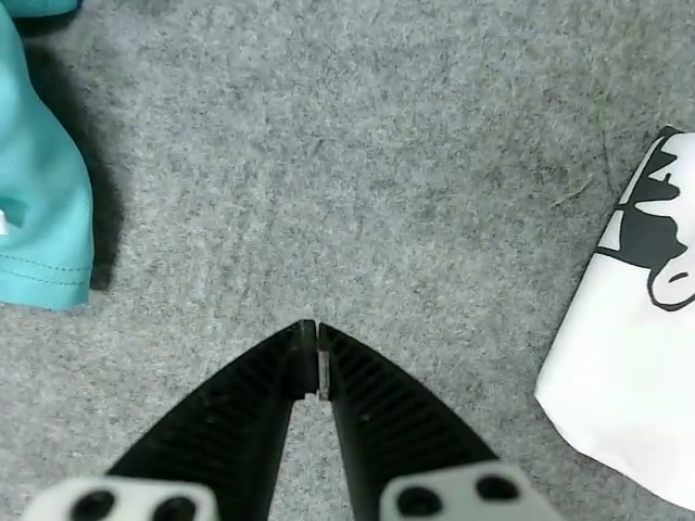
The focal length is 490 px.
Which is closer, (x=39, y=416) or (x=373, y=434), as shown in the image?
(x=373, y=434)

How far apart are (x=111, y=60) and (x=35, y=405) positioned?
171mm

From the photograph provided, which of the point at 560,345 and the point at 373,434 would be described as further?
the point at 560,345

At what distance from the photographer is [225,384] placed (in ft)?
0.34

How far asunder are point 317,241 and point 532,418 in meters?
0.14

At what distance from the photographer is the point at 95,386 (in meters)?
0.24

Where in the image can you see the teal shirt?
(38,207)

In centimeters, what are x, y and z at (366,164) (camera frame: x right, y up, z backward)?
(1.4, 3.9, -21.5)

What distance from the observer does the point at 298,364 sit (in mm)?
119

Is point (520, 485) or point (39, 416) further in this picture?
point (39, 416)

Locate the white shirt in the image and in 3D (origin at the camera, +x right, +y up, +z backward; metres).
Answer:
[630, 403], at (0.138, -0.069, -0.230)

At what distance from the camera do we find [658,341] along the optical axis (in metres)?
0.22

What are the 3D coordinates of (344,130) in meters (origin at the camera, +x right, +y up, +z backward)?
(0.005, 0.053, -0.212)

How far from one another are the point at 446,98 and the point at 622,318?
0.13 m

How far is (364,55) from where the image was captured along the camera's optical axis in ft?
0.67

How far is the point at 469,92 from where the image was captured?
20.8cm

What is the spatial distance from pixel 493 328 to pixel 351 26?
0.487 feet

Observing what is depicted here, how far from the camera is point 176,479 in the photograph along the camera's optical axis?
7.9cm

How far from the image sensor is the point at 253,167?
21.5cm
